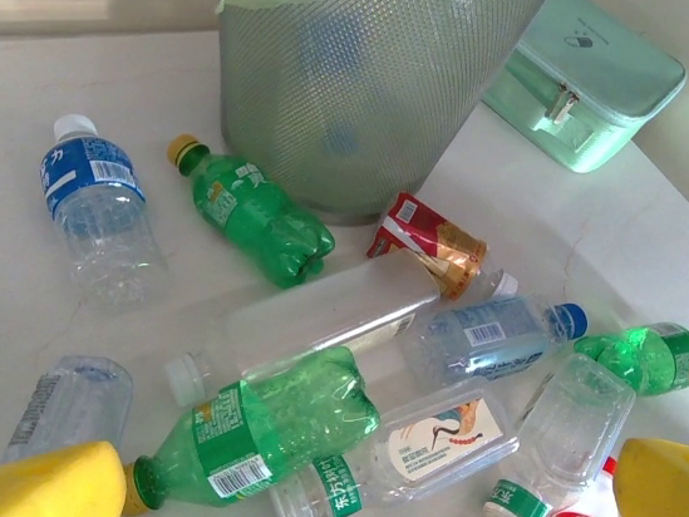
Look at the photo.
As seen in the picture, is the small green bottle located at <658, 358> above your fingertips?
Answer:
Yes.
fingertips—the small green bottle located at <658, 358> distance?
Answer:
~398 millimeters.
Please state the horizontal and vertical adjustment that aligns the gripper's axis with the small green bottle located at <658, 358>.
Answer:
Right 244 millimeters, down 160 millimeters.
